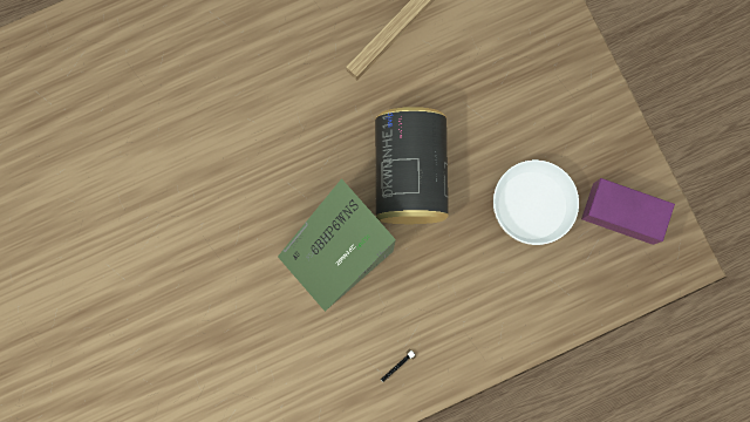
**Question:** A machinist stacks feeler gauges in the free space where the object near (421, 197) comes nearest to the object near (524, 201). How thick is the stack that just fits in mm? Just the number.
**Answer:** 49

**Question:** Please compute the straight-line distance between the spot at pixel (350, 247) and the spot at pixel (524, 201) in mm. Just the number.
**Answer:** 205

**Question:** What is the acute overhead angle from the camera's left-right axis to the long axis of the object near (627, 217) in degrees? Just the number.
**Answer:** 20

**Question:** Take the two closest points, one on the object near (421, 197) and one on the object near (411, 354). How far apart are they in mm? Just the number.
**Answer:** 130

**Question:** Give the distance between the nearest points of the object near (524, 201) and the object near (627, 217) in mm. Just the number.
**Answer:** 10

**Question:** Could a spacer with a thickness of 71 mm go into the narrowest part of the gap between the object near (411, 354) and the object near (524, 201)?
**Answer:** Yes.

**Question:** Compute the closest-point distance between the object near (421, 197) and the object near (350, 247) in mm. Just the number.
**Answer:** 8

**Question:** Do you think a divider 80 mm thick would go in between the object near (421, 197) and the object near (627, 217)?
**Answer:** Yes.

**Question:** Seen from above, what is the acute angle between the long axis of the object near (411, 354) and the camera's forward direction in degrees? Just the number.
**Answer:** 48

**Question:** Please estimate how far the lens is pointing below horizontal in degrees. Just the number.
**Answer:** 82

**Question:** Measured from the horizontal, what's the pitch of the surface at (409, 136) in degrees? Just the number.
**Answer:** 5

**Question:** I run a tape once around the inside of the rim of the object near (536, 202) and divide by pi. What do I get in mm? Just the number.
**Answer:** 86

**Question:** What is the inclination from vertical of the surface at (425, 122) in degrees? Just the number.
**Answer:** 68

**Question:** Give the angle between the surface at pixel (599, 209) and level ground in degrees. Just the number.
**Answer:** 1

